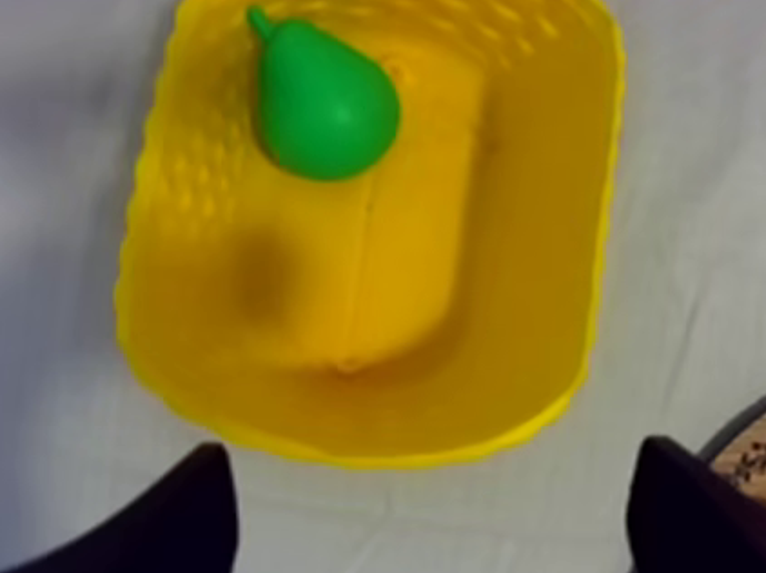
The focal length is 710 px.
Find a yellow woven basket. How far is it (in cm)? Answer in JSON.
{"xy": [567, 336], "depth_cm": 29.0}
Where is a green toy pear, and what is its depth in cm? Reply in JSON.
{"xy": [324, 111], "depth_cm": 31.4}
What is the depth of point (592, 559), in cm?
39.9
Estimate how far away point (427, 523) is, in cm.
38.9
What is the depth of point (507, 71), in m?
0.355
